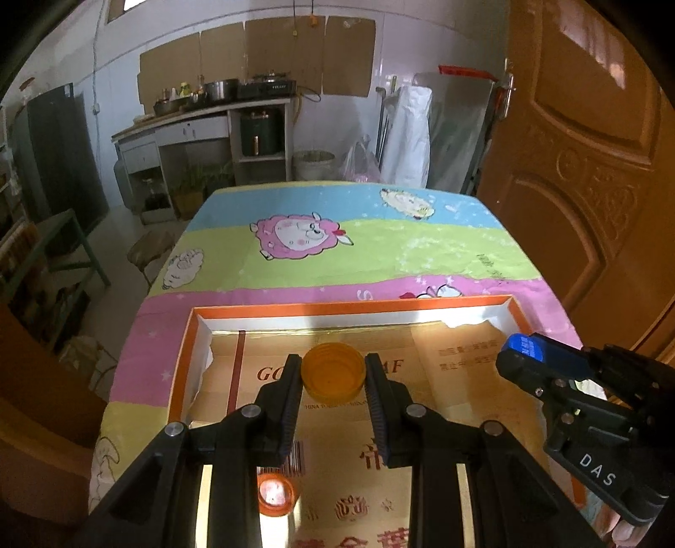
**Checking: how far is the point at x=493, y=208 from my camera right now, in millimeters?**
789 mm

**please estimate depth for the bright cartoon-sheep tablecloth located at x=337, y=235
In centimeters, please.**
32.1 cm

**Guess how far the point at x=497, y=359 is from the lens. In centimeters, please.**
13.1 cm

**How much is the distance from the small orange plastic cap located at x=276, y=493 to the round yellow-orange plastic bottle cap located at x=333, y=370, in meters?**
0.096 m

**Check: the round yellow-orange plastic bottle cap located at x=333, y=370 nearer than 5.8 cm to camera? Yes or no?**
no

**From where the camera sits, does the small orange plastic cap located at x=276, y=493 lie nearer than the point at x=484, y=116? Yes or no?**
yes

